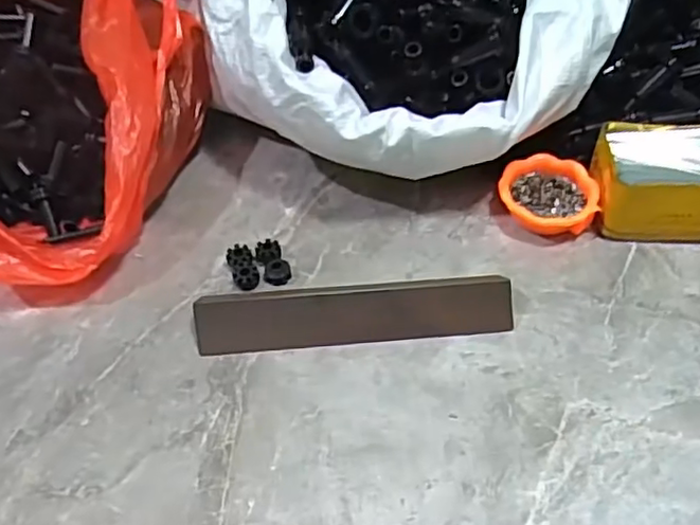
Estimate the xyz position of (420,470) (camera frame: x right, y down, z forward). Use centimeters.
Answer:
(4.3, 12.6, 40.0)

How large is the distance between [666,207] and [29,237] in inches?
19.27

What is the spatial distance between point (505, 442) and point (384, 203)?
0.227m

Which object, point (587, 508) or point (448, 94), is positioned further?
point (448, 94)

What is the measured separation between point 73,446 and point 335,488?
0.543 ft

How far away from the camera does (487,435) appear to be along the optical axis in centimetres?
41.2

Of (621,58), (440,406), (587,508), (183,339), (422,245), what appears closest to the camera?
(587,508)

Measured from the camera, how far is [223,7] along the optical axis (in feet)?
1.646

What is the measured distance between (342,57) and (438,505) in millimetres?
332

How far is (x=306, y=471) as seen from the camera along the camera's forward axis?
0.403 meters

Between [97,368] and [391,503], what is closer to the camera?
[391,503]

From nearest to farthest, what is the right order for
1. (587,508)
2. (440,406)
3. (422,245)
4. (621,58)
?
(587,508), (440,406), (422,245), (621,58)

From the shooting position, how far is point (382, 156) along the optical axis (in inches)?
18.85

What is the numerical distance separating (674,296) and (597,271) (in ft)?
0.191

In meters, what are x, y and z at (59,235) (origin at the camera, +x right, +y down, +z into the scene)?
(-0.223, -0.021, 0.526)

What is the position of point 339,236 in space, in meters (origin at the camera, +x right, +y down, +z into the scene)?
(-0.008, -0.021, 0.528)

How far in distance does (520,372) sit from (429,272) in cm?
10.6

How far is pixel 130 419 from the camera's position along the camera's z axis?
0.430m

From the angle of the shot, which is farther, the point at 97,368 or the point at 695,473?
the point at 97,368

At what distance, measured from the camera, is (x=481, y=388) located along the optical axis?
0.433m

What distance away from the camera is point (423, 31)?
516mm

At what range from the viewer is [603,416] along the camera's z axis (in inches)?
16.44

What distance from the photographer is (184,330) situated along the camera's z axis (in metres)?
0.475
